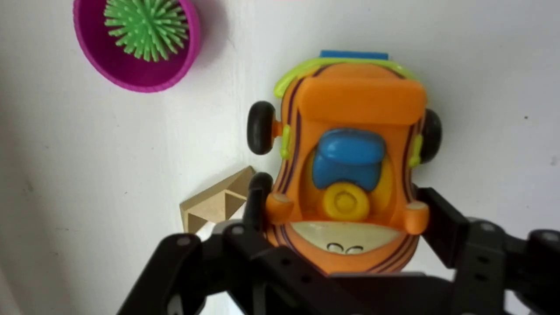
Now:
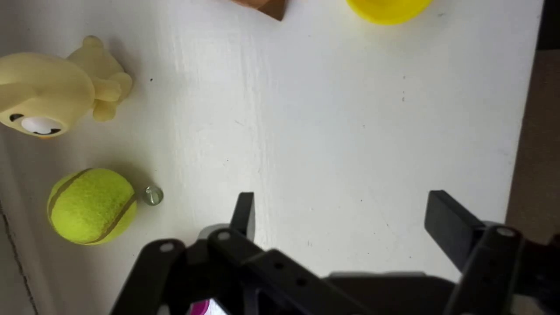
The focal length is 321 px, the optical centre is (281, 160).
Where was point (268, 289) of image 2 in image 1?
on the gripper
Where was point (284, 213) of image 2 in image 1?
out of view
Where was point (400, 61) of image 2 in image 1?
out of view
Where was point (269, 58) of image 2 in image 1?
out of view
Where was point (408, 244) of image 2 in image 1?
out of view
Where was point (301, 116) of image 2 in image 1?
out of view
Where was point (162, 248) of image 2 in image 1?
on the gripper
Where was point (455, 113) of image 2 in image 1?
out of view
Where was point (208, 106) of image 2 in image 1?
out of view
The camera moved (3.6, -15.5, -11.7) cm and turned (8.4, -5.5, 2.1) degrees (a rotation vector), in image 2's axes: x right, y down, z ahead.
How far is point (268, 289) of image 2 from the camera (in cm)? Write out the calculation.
In image 1: it moves with the camera, so can't triangulate
Estimated depth ≈ 8.5 cm
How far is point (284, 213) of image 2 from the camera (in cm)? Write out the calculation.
In image 1: out of view, so can't triangulate
Estimated depth ≈ 27.9 cm
